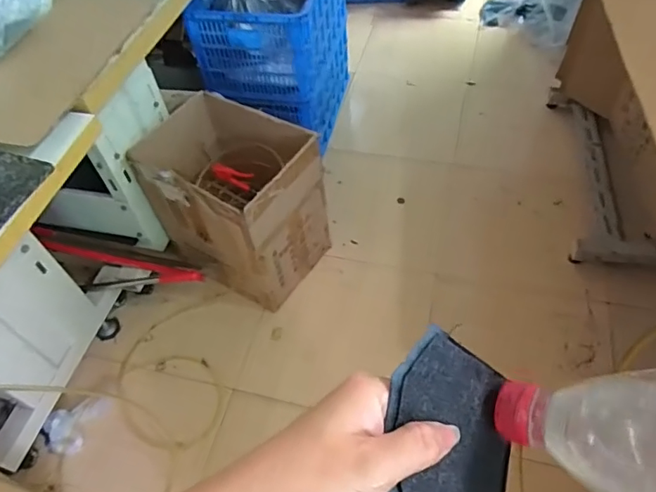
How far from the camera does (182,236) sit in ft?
4.897

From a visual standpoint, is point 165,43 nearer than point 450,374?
No

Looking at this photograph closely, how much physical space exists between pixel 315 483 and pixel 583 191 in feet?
5.353

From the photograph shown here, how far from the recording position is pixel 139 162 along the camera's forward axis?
1352 mm

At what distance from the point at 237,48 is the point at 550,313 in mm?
1192

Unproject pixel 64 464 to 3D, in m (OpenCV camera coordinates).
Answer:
(-0.674, 0.560, 1.298)

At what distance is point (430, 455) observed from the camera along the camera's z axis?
0.766ft

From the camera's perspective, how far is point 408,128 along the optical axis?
1888 millimetres

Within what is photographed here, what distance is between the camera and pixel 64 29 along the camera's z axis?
1.122 meters

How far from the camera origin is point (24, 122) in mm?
1118

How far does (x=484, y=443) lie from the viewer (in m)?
0.266

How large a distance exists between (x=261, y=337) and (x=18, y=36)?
919mm

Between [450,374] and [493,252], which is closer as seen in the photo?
[450,374]

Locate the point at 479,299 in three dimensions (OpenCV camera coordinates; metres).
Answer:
(0.447, 0.157, 1.500)

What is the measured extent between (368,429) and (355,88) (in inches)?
75.59

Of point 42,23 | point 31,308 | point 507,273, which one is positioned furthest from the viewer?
point 507,273

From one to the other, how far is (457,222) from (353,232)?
13.24 inches

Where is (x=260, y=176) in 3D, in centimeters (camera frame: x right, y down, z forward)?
(-20.9, -21.6, 156.8)

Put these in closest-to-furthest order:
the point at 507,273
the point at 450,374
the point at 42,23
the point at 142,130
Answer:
1. the point at 450,374
2. the point at 42,23
3. the point at 142,130
4. the point at 507,273

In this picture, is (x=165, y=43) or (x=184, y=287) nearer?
(x=184, y=287)

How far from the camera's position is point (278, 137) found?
1393mm

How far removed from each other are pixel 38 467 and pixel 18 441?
4.35 inches

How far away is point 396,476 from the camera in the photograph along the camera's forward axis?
228 millimetres
